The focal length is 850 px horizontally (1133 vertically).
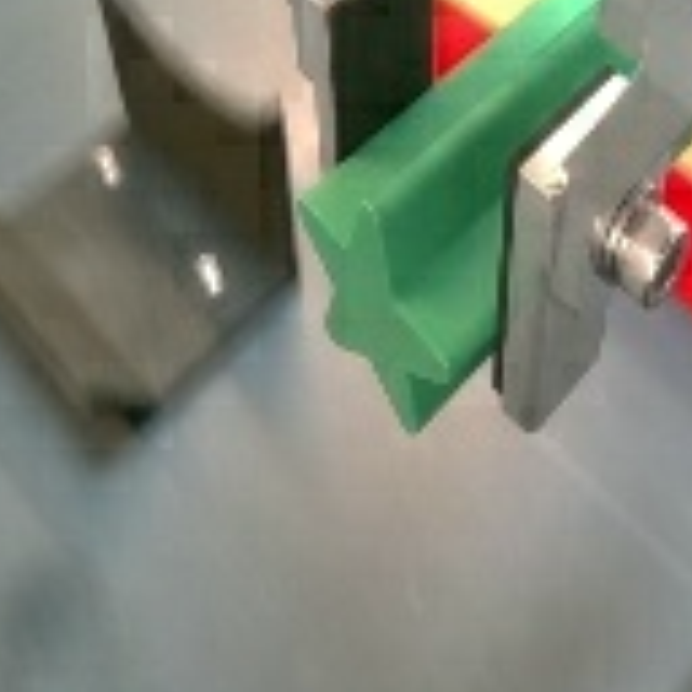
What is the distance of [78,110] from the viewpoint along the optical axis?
0.451 meters

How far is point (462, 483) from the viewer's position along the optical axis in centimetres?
33.0

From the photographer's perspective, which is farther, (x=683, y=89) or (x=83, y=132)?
(x=83, y=132)

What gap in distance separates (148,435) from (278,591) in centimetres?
7.8

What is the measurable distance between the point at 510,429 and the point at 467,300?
0.218m

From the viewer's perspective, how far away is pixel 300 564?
12.46 inches

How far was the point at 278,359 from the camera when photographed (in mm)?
366

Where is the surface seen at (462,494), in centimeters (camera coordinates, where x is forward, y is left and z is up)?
(32.8, -4.6, -4.4)

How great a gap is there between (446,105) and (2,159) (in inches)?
13.71

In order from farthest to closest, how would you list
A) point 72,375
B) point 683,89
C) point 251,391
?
1. point 251,391
2. point 72,375
3. point 683,89

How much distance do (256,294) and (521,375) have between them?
0.261m

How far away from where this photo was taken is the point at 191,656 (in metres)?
0.301

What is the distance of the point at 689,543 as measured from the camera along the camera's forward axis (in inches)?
12.25

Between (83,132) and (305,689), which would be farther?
(83,132)

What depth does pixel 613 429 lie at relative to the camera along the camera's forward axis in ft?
1.113

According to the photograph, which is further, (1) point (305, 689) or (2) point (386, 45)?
(1) point (305, 689)

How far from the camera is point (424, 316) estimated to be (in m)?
0.130

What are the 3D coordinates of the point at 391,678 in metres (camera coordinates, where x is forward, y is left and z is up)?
(0.292, -0.016, -0.088)

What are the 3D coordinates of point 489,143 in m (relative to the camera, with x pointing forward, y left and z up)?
(0.138, -0.023, 0.024)

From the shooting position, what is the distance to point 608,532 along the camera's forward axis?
1.037 ft

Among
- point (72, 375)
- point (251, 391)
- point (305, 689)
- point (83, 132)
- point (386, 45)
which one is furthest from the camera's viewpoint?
point (83, 132)

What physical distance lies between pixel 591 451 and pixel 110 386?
0.190m

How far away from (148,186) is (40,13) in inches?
5.44
